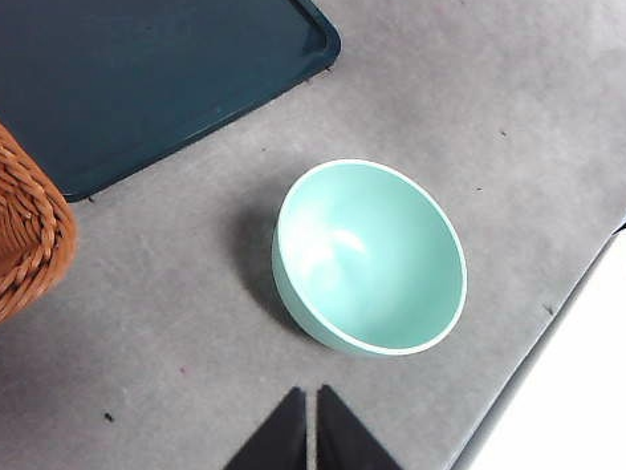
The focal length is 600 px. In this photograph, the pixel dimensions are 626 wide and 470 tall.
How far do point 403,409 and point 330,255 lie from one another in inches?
4.23

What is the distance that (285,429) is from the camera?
0.100 m

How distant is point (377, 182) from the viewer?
0.375 m

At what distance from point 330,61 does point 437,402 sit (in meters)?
0.263

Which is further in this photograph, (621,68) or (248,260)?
(621,68)

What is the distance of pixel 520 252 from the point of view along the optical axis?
1.533 feet

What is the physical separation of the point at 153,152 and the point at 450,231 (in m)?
0.187

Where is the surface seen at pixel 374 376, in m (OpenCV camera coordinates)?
(0.038, 0.087, 0.368)

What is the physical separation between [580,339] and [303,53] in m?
0.299

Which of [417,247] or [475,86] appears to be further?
[475,86]

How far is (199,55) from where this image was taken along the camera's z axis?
1.376 feet

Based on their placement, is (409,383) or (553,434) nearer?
(409,383)

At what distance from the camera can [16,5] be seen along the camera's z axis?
0.376 m

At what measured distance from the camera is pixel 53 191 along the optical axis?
268 mm

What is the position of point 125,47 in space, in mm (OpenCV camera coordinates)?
(-121, -121, 396)

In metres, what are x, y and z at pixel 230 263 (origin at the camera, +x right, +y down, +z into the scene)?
(-0.050, 0.017, 0.361)

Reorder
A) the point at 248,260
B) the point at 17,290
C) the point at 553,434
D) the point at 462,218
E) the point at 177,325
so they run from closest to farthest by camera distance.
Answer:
the point at 17,290 → the point at 177,325 → the point at 248,260 → the point at 553,434 → the point at 462,218

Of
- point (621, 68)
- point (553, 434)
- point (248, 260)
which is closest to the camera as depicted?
point (248, 260)

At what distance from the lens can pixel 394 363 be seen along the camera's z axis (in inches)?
14.88

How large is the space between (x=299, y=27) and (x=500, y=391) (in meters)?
0.306

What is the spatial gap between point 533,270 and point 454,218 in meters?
0.076

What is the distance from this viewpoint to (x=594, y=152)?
22.34 inches

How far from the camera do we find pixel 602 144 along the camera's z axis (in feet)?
1.901
